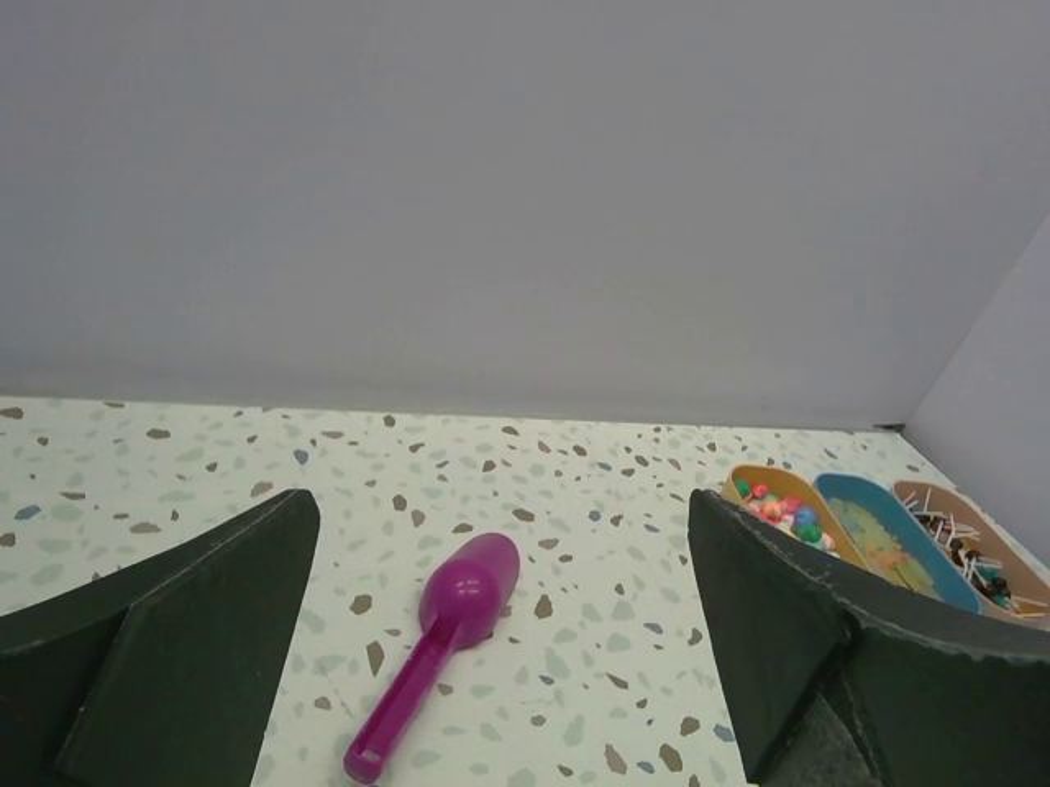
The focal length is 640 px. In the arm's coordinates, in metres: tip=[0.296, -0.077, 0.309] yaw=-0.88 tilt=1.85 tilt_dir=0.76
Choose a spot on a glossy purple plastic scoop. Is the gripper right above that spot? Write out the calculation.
Glossy purple plastic scoop: at (468, 589)
Going straight down, the gripper lands: below the image
Error right in the image ≈ 0.021 m
Error up in the image ≈ 0.201 m
Image right, in the arm's axes = (cos(yaw), sin(yaw)) = (cos(-0.88), sin(-0.88)) = (0.637, -0.771)
Image up, in the arm's axes = (-sin(yaw), cos(yaw)) = (0.771, 0.637)
Move = error right · image right + error up · image up = 0.021 · (0.637, -0.771) + 0.201 · (0.771, 0.637) = (0.168, 0.112) m
Target = tip + move = (0.296, -0.077) + (0.168, 0.112) = (0.464, 0.035) m
Length of the move = √(0.168² + 0.112²) = 0.202 m
Lined up (within 0.02 m)? 0.202 ≥ 0.02, so no
